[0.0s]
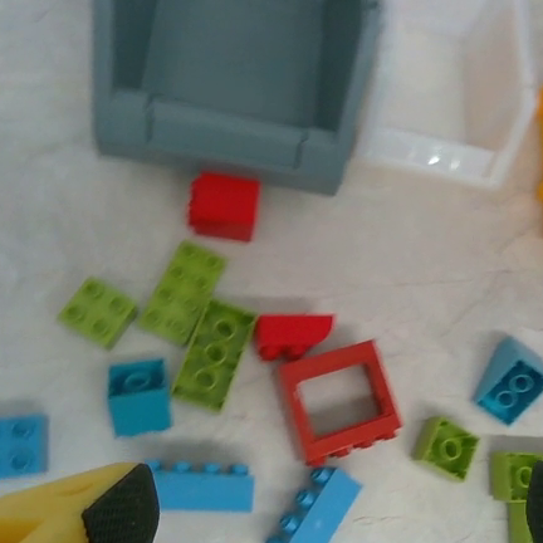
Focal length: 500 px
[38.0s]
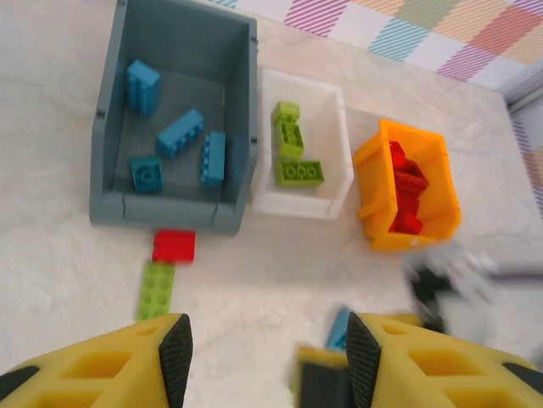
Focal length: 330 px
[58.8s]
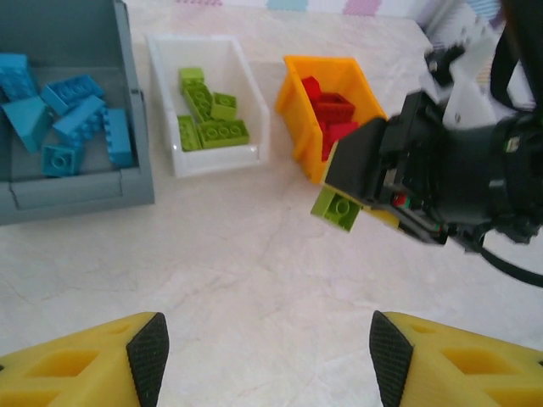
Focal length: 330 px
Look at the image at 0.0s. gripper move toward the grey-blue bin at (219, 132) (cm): left 7.2; up 3.5; forward 24.4
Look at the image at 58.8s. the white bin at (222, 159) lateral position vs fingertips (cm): left 5.3
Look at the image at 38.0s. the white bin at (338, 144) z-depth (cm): 44.5
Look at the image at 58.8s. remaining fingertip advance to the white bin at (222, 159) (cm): 31.7
